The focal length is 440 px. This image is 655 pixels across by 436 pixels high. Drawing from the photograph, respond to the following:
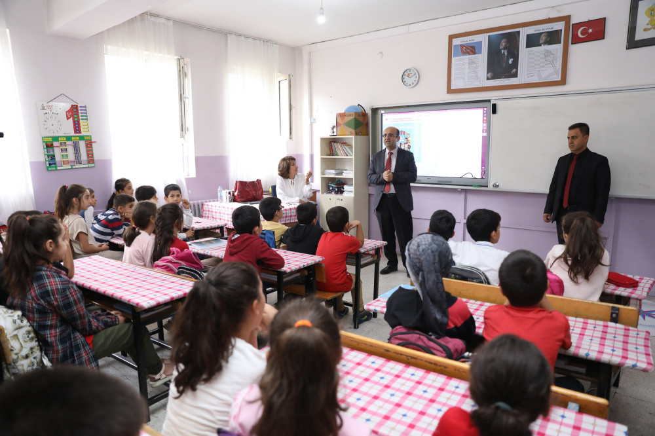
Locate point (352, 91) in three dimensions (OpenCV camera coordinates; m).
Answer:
(0.37, -1.87, 6.49)

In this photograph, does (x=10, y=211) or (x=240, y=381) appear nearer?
(x=240, y=381)

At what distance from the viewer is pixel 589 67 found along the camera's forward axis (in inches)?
179

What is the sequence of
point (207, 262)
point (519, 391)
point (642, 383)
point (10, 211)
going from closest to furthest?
point (519, 391)
point (642, 383)
point (207, 262)
point (10, 211)

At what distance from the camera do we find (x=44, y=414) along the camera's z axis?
520 mm

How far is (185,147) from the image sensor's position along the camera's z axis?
596 cm

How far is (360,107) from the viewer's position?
248 inches

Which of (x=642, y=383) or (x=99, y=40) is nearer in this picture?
(x=642, y=383)

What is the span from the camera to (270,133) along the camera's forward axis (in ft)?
22.1

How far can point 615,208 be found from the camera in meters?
4.54

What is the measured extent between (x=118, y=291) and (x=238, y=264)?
1.33 m

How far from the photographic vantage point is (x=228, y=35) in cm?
611

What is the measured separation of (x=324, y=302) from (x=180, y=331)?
260cm

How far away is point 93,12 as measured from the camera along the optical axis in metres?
3.92

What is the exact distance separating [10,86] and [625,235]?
6.37m

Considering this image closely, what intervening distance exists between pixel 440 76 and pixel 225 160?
3172 millimetres

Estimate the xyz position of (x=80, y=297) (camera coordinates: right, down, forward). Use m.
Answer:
(-1.15, 0.37, 2.04)

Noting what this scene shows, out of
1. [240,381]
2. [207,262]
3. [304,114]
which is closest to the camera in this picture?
[240,381]

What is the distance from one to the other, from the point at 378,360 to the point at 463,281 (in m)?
0.99

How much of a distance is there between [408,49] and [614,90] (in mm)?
2503

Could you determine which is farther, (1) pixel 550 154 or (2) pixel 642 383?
(1) pixel 550 154

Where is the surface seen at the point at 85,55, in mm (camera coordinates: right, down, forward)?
(-2667, -1794, 4820)

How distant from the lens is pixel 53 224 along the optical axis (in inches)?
78.9
